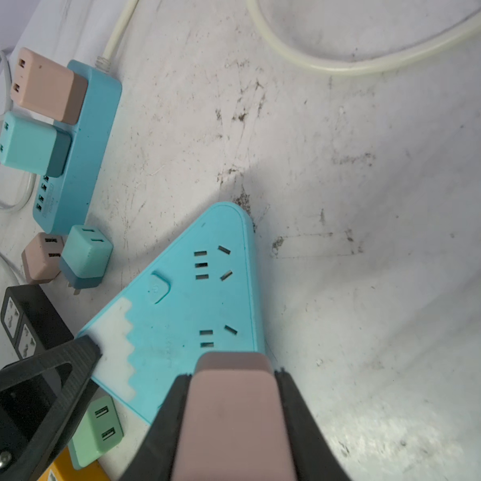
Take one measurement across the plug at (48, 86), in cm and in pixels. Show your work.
Real size ≈ 4.0 cm
Edges: (38, 112), (57, 63)
Size in pixels = √((57 - 38)² + (112 - 63)²) = 53 px
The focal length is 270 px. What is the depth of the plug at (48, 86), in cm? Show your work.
Distance from the camera = focal length · real size / size in pixels = 270 · 4.0 / 53 = 20.4 cm
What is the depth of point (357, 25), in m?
0.152
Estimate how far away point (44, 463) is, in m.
0.152
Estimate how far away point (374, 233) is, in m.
0.144
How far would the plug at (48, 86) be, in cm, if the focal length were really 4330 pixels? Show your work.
Distance from the camera = focal length · real size / size in pixels = 4330 · 4.0 / 53 = 326.8 cm
